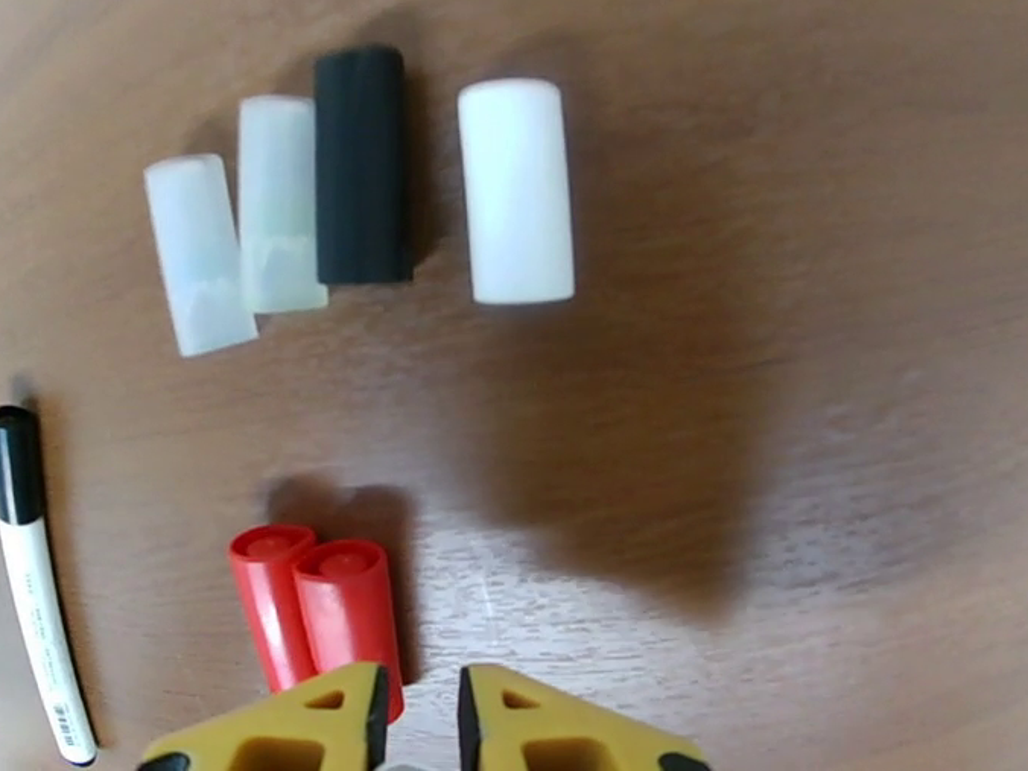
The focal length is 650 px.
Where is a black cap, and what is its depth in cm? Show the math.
Pixel: (359, 82)
Edge pixels: (315, 167), (406, 163)
Size in pixels = √((406 - 315)² + (167 - 163)²) = 91 px
Real size ≈ 1.4 cm
Distance from the camera = focal length · real size / size in pixels = 650 · 1.4 / 91 = 10.0 cm
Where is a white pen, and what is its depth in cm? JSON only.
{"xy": [12, 429], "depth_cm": 14.3}
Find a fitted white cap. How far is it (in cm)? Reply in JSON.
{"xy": [274, 123], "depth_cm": 9.9}
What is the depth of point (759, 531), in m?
0.097
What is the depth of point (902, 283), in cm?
8.2
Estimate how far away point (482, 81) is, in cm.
9.8
